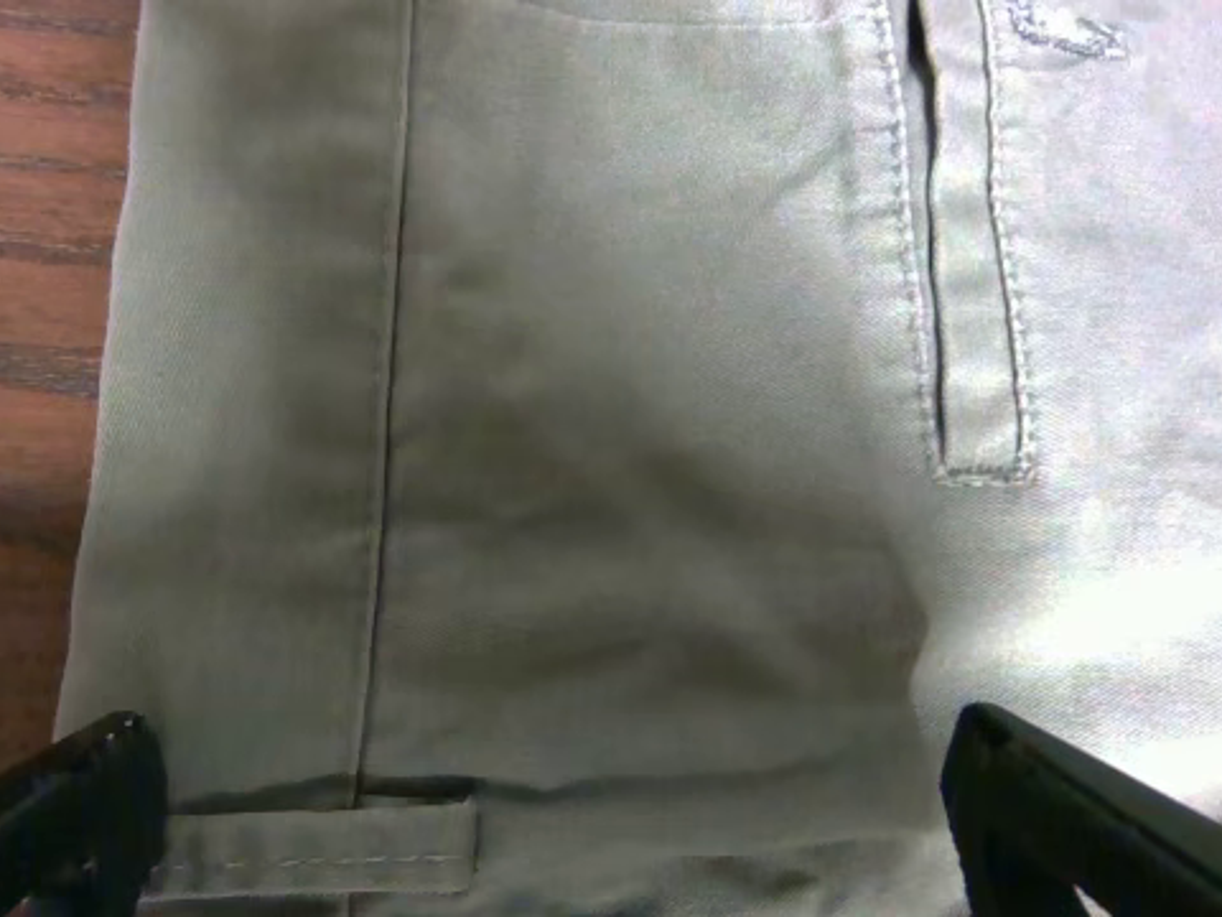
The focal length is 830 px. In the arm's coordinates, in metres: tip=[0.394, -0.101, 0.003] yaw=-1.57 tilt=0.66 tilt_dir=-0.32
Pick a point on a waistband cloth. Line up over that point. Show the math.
Waistband cloth: pixel (604, 510)
Going straight down, the gripper lands at: (509, 737)
Error right in the picture ~ 0.013 m
Error up in the picture ~ 0.029 m
Picture right, in the arm's axes = (cos(yaw), sin(yaw)) = (cos(-1.57), sin(-1.57)) = (0.001, -1.000)
Picture up, in the arm's axes = (-sin(yaw), cos(yaw)) = (1.000, 0.001)
Move = error right * picture right + error up * picture up = 0.013 * (0.001, -1.000) + 0.029 * (1.000, 0.001) = (0.029, -0.013) m
Goal = tip + move = (0.394, -0.101) + (0.029, -0.013) = (0.423, -0.114) m
Distance to move = sqrt(0.029**2 + (-0.013)**2) = 0.032 m
Lined up to begin with (within 0.02 m)? 0.032 >= 0.02, so no
